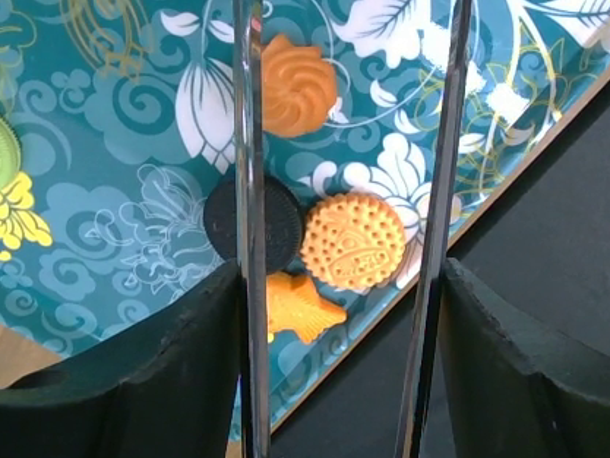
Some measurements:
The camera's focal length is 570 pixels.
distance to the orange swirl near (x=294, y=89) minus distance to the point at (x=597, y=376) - 6.2 inches
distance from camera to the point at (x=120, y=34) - 9.3 inches
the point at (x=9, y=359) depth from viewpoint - 13.1 inches
